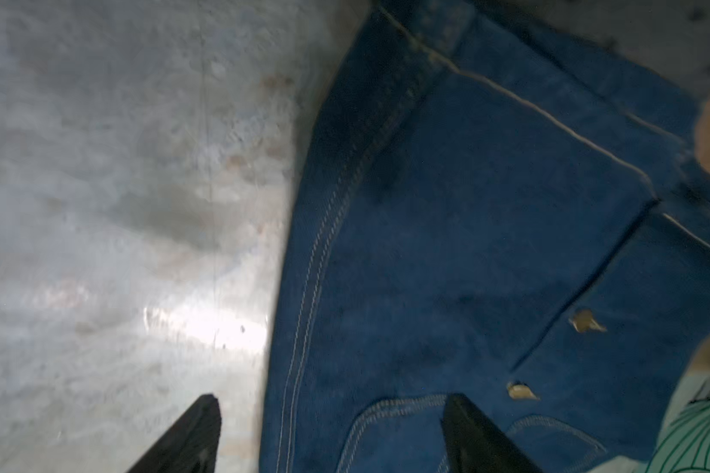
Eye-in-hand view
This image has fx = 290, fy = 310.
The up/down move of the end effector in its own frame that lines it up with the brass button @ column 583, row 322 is 6.1 centimeters down.
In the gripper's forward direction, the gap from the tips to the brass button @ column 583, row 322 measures 10.0 centimeters.
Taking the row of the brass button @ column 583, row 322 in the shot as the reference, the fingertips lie below it.
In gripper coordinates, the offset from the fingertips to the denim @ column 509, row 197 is 9.3 centimeters to the right, 3.7 centimeters up and 8.1 centimeters forward.
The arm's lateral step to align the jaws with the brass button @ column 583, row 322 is 18.5 centimeters to the right.
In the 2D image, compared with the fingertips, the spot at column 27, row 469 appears lower.
